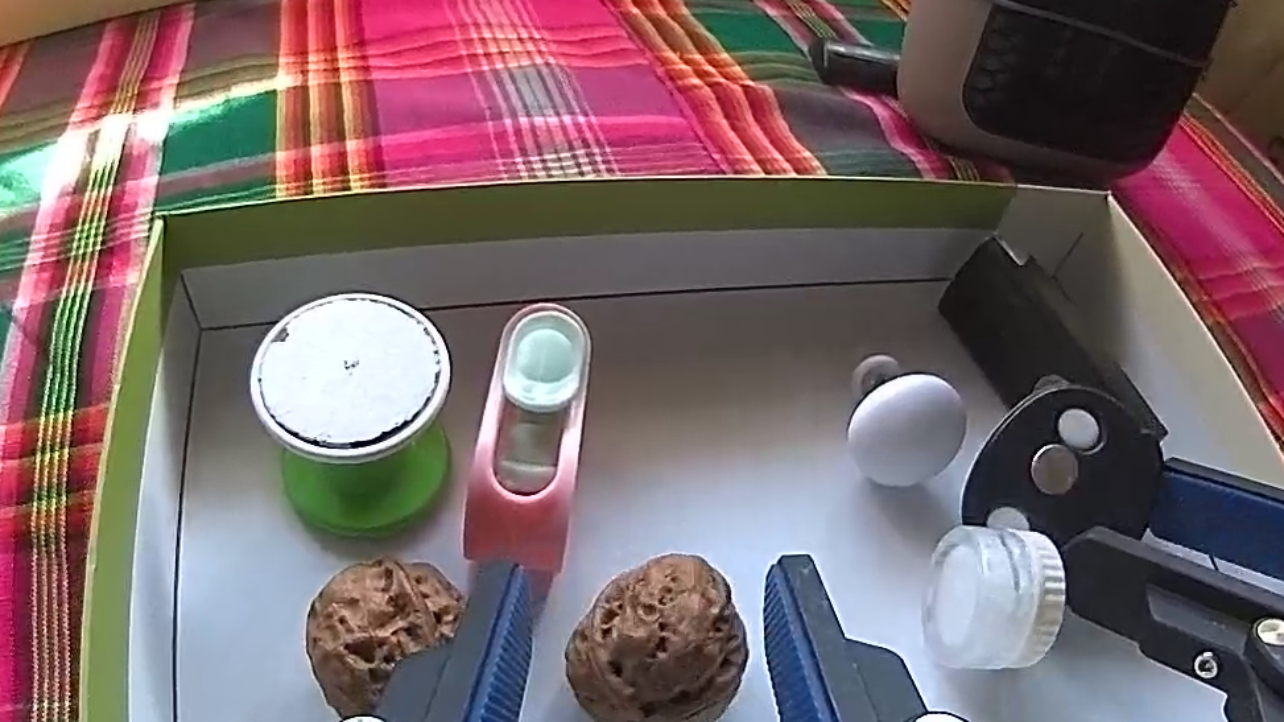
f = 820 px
Question: What 3D move in camera directions (left/right, up/down, forward/back) takes the white ball at column 911, row 420 to the position of the pink clip at column 523, row 474? Use metres. Count right and up and forward as positive.
Answer: (-0.074, -0.008, -0.021)

Question: In this gripper camera view, is the white ball at column 911, row 420 too wide to fit between fingers that open to 0.01 metres?
Answer: Yes

